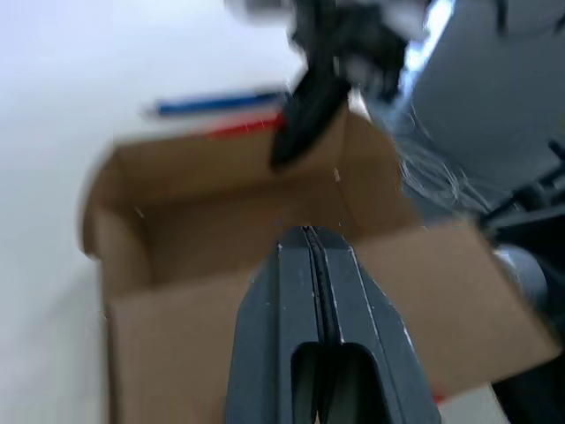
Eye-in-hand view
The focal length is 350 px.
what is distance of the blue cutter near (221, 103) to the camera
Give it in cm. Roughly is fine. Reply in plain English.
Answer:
Depth: 28 centimetres.
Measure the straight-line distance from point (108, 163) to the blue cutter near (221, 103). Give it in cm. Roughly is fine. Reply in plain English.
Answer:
Approximately 12 centimetres.
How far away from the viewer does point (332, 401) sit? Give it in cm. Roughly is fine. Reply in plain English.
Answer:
I'd say 6 centimetres.
